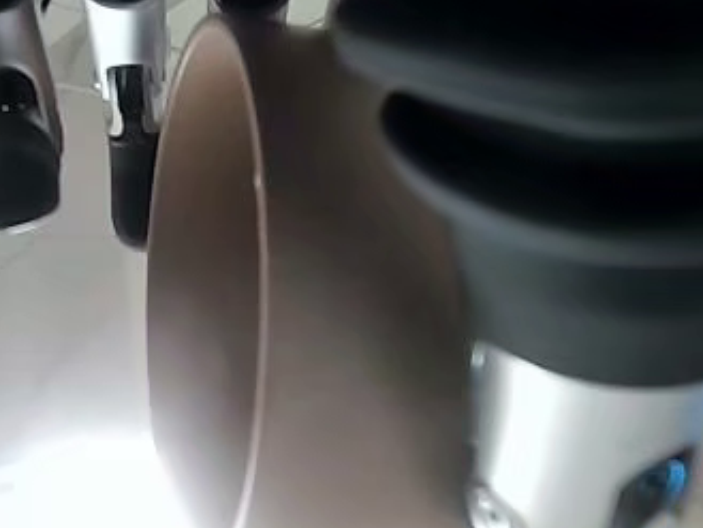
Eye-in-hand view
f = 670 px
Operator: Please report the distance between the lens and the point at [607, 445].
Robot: It's roughly 0.082 m from the lens.
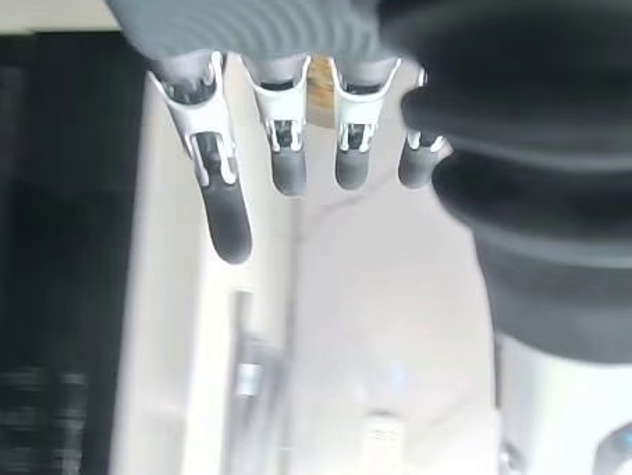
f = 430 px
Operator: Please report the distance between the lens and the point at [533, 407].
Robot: It's roughly 0.070 m from the lens.
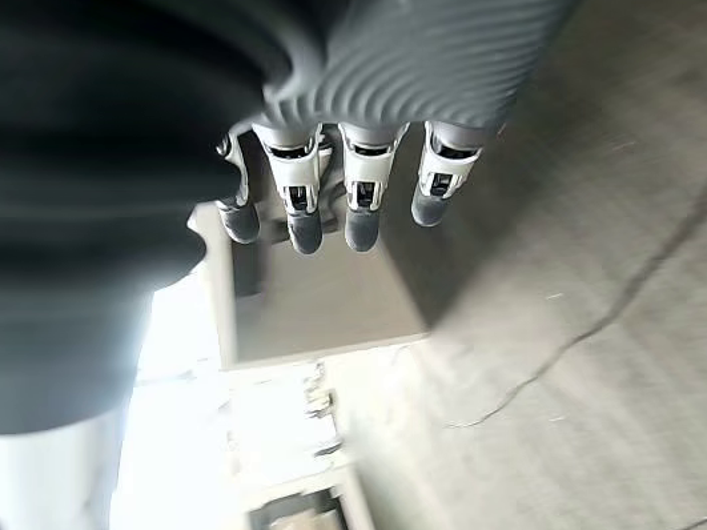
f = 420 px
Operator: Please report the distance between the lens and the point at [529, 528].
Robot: It's roughly 1.061 m from the lens.
